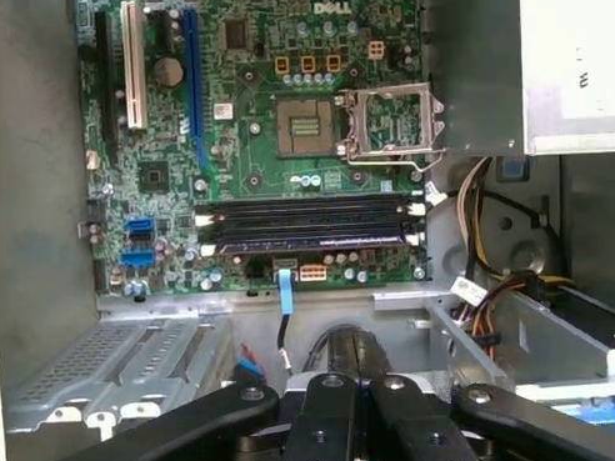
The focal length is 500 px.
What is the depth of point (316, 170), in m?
0.362
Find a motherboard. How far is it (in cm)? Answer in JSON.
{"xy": [261, 129], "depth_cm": 35.9}
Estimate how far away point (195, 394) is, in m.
0.250
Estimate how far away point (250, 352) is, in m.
0.384
